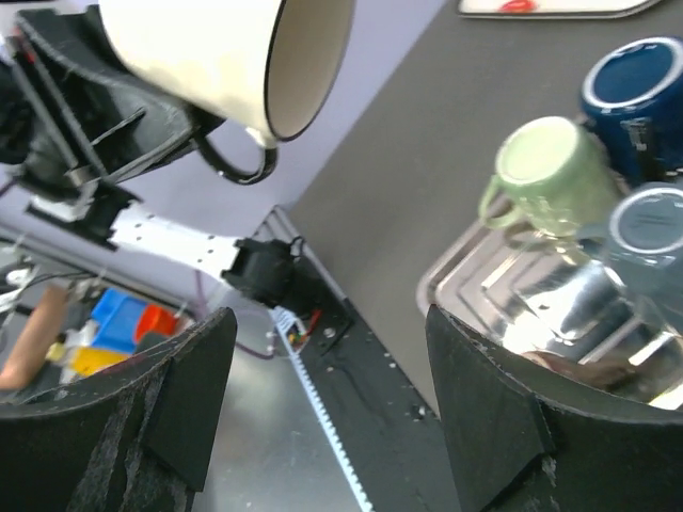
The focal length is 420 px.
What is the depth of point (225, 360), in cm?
13.3
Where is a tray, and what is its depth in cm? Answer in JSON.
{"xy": [523, 287], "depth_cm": 42.4}
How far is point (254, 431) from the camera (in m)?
0.622
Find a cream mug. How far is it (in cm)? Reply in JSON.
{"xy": [257, 63], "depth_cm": 15.7}
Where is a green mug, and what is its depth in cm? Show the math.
Pixel: (553, 175)
Edges: (495, 168), (616, 184)
Apparent span = sqrt((616 - 495)**2 + (184 - 168)**2) = 122 px
Physical span ~ 10.8 cm
Depth = focal length * physical span / apparent span = 420 * 10.8 / 122 = 37.2 cm
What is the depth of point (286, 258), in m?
0.570
